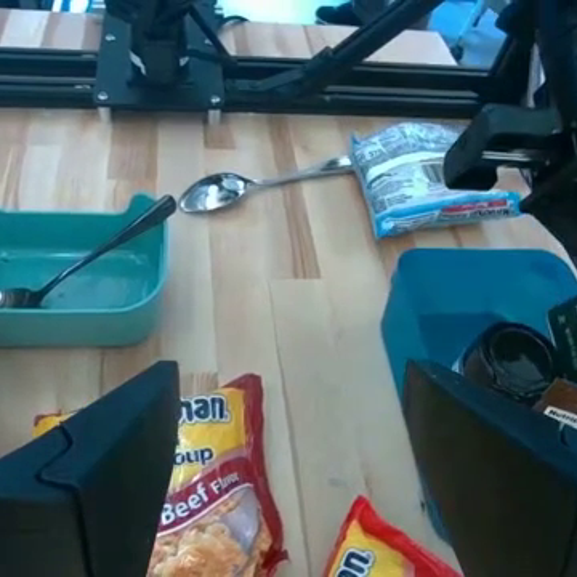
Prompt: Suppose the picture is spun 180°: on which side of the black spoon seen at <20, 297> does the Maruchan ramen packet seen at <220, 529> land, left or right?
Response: left

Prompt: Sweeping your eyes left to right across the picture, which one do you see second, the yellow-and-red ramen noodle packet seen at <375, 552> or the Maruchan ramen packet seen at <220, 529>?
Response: the yellow-and-red ramen noodle packet

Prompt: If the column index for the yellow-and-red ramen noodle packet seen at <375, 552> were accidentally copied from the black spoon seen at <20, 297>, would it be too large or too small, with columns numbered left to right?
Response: too small

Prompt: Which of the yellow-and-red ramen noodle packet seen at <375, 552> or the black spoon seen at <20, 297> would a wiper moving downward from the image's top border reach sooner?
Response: the black spoon

